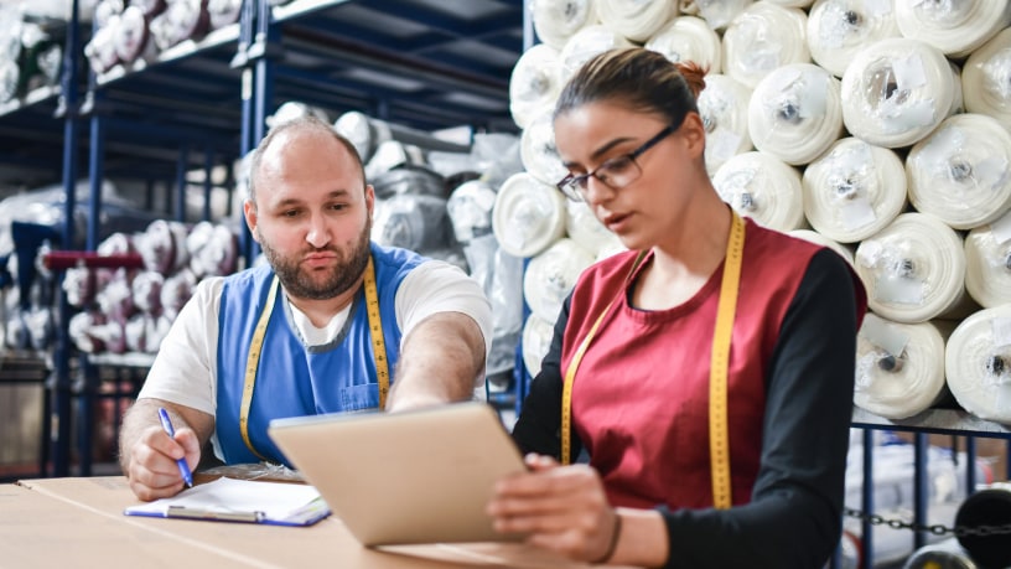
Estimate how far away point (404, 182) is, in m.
3.660
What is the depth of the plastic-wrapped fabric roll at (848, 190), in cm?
217.4
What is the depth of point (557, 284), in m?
2.818
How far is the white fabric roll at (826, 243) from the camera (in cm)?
223.0
